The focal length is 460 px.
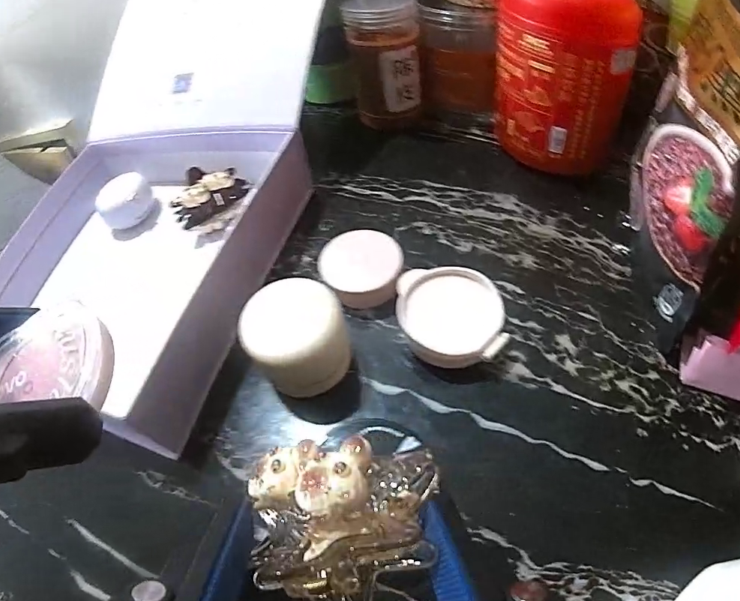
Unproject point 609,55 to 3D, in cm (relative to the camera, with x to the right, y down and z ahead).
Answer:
(15.6, -16.8, 24.3)

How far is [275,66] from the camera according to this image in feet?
1.01

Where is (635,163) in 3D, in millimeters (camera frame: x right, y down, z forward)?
(184, -103, 275)

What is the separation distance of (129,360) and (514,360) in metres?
0.25

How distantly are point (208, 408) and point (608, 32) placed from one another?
349 mm

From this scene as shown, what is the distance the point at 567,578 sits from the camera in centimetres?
18.3

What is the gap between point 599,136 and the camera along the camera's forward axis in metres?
0.30

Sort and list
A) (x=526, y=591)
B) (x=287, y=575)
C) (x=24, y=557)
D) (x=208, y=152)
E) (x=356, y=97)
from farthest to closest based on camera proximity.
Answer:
(x=356, y=97), (x=208, y=152), (x=24, y=557), (x=287, y=575), (x=526, y=591)

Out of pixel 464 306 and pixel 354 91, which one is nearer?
pixel 464 306

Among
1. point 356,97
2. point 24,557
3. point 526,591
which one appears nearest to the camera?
point 526,591

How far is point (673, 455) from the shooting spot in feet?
0.69

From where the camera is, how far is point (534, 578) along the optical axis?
186 millimetres

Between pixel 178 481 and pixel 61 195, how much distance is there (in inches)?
11.45

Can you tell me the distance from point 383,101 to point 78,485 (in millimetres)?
372

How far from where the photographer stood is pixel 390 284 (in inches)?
10.72

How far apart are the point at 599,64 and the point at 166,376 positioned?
12.88 inches

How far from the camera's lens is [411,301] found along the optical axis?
264 millimetres

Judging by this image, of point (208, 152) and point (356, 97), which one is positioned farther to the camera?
point (356, 97)

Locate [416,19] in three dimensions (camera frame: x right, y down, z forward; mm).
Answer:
(40, -227, 318)

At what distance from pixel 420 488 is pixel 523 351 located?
0.17m

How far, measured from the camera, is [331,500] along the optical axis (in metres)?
0.10

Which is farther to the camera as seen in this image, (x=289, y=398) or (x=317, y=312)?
(x=289, y=398)

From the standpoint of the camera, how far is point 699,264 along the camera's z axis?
20.6cm
